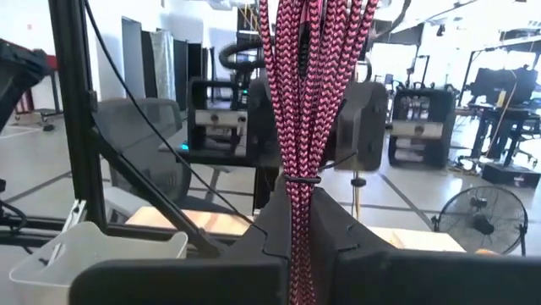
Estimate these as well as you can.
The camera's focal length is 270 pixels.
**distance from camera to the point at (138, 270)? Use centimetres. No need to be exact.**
Maybe 3 centimetres.

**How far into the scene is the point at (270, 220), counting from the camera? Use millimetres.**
Approximately 76 millimetres.

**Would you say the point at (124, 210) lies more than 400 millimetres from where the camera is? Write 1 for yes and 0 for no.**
1

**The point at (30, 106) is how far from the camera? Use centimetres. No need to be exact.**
Somewhere near 469 centimetres.

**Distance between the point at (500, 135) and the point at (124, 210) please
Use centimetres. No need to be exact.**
About 446 centimetres, straight-line.

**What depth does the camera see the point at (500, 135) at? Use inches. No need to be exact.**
Its depth is about 141 inches.

